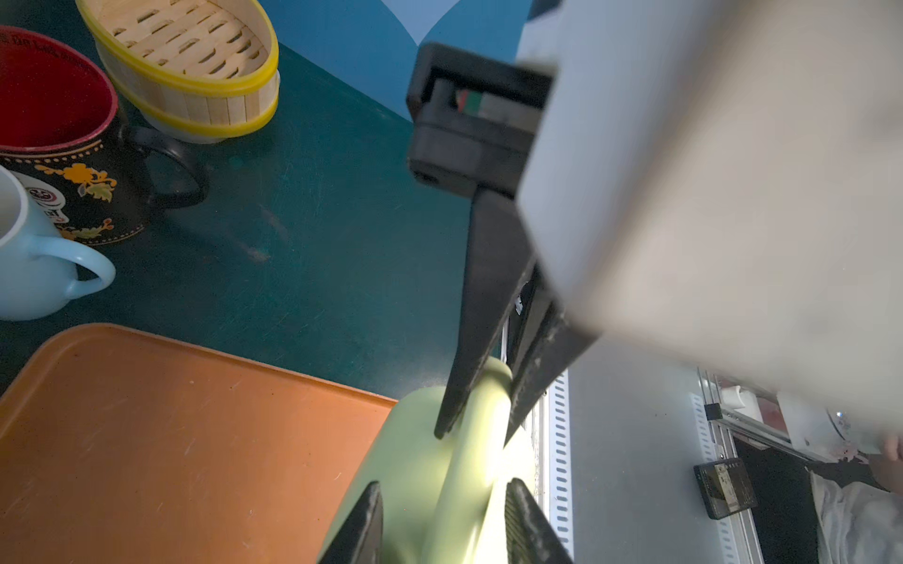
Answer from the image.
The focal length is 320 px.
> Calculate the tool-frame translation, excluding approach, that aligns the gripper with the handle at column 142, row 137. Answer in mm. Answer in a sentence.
The in-plane displacement from the gripper axis to the handle at column 142, row 137 amounts to 233 mm to the left and 87 mm up.
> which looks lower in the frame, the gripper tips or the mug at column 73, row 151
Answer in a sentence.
The gripper tips are lower in the frame.
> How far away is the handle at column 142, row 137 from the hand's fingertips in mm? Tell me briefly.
325 mm, roughly.
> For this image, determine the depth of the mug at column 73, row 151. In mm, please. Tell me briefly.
213 mm, roughly.
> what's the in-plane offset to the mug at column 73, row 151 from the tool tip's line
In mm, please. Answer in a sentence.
You'd go 251 mm to the left and 80 mm up.
